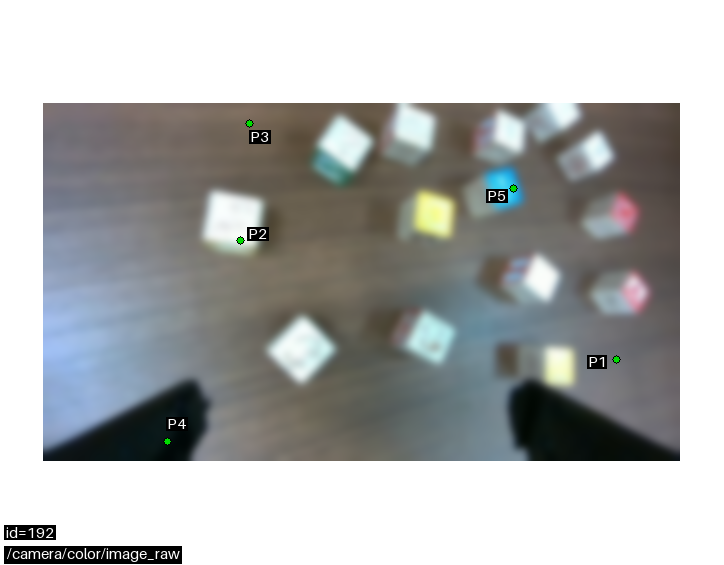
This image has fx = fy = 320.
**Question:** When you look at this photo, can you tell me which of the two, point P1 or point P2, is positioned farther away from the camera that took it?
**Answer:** Point P1

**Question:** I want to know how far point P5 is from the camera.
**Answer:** About 265 millimetres

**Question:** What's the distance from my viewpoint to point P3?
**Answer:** About 232 millimetres

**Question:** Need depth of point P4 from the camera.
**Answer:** About 80 millimetres

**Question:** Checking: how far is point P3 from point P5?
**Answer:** About 212 millimetres

